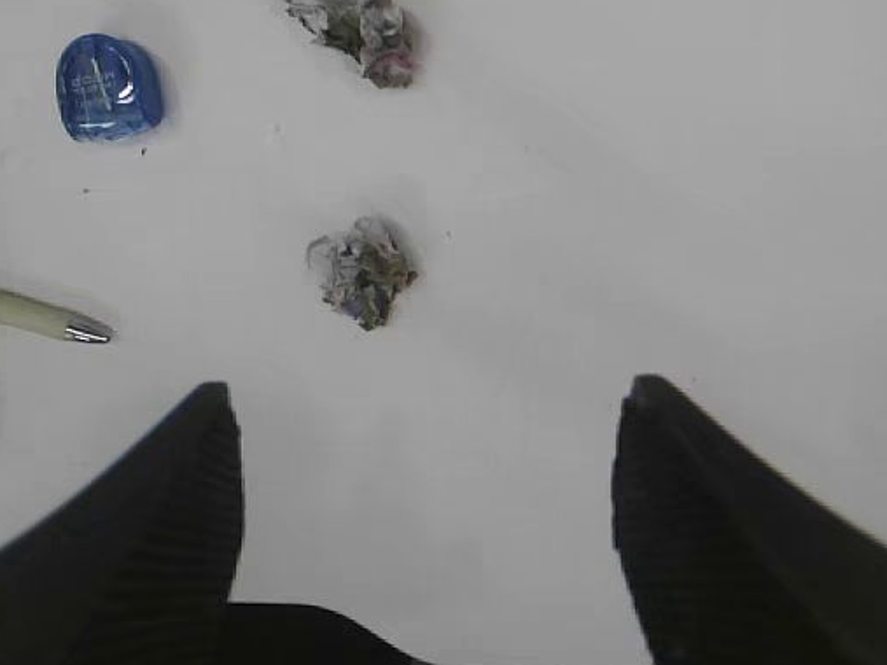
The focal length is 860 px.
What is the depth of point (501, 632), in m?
0.342
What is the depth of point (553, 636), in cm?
33.9
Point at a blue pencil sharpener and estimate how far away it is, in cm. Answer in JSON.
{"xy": [109, 91], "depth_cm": 33.3}
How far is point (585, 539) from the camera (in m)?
0.335
